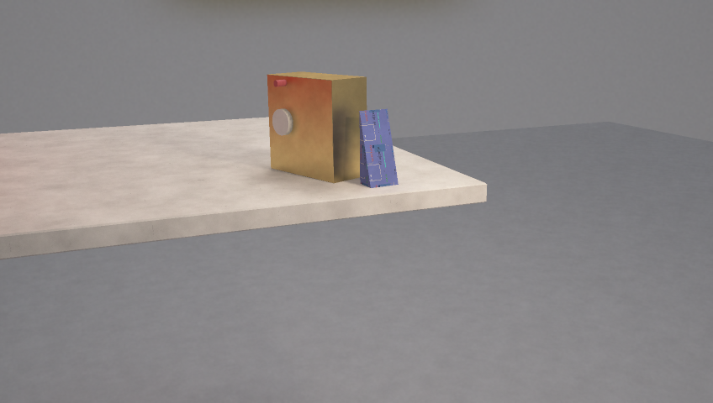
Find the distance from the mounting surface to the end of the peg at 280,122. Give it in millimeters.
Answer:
9mm
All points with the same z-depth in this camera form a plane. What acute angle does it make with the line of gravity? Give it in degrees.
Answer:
15°
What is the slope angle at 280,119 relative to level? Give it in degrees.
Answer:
90°
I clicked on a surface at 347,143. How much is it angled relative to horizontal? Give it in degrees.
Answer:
90°
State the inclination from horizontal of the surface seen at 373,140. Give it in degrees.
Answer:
73°
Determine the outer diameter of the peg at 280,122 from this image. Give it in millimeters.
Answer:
41mm
